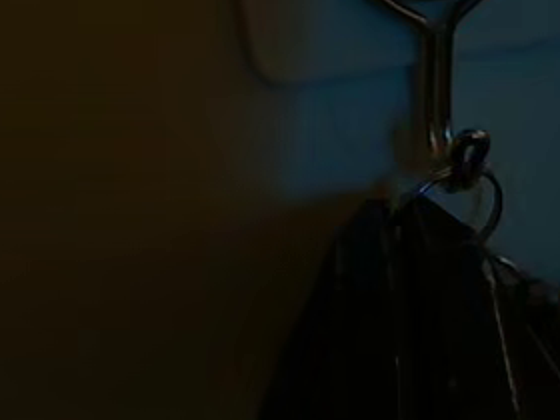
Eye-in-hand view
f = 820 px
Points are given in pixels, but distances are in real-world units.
**Question:** How far apart, point to point, are pixel (247,105) and pixel (523,205)? No need to be exact.
**Answer:** Around 4 centimetres

**Question:** What's the camera's distance to pixel (559,41)? No need to be exact.
**Answer:** Around 10 centimetres

**Question:** What's the range from the camera to pixel (523,205)? No need to be exact.
**Answer:** Around 11 centimetres

**Question:** What's the distance from my viewpoint to pixel (417,31)? No need to be exact.
**Answer:** Around 10 centimetres

**Question:** Of the two, pixel (157,67) and pixel (483,291), which is closest to the camera?
**Answer:** Pixel (483,291)

**Question:** Now find how far pixel (483,291) is from pixel (559,41). No need to be exact.
**Answer:** Around 4 centimetres

